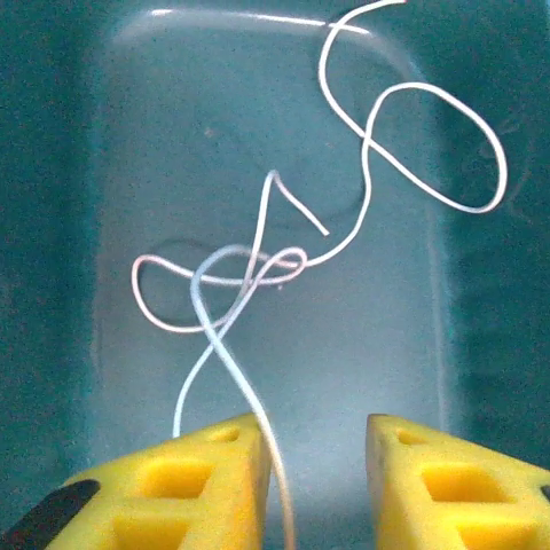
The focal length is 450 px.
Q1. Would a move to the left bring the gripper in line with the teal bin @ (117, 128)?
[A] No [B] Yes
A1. [B]

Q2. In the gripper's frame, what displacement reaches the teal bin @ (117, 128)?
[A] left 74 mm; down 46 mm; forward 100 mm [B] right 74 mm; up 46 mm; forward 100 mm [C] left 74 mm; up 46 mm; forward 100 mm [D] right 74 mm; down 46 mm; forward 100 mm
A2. [C]

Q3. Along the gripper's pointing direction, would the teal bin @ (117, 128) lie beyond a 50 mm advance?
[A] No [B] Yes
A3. [B]

